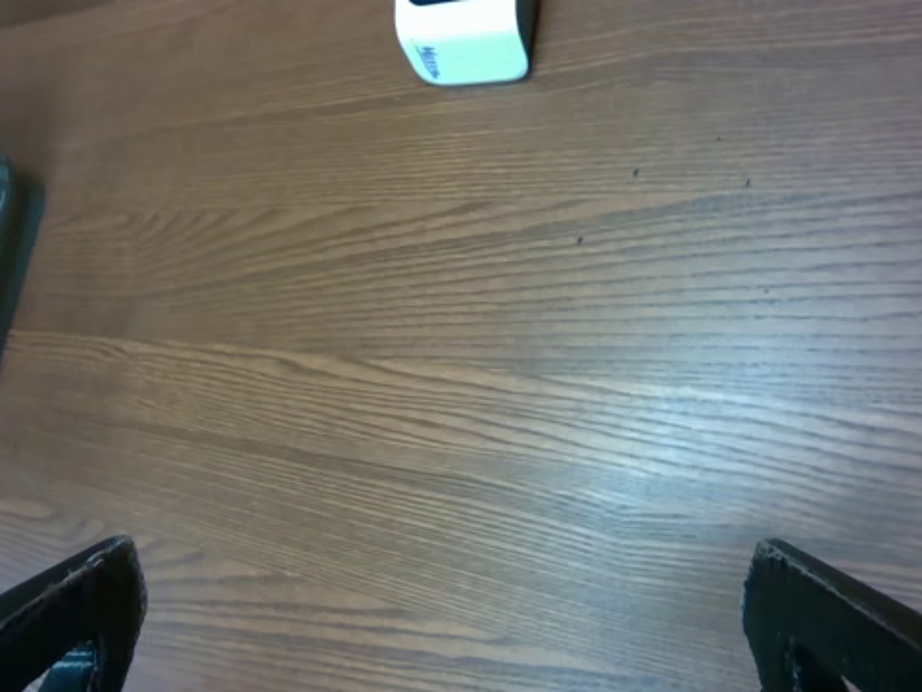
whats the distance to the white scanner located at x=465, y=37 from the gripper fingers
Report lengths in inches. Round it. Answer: 16 inches, roughly.
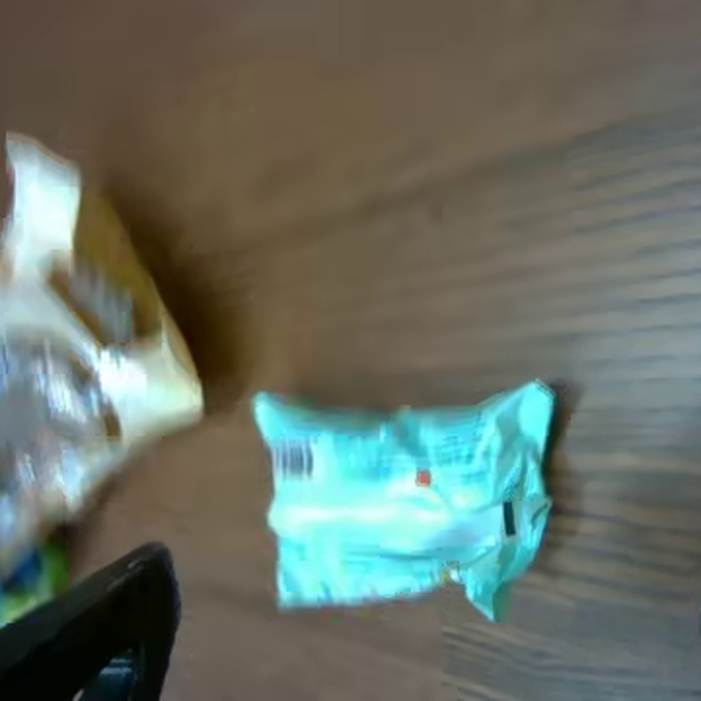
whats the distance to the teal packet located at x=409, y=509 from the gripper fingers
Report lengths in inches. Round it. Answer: 5 inches, roughly.
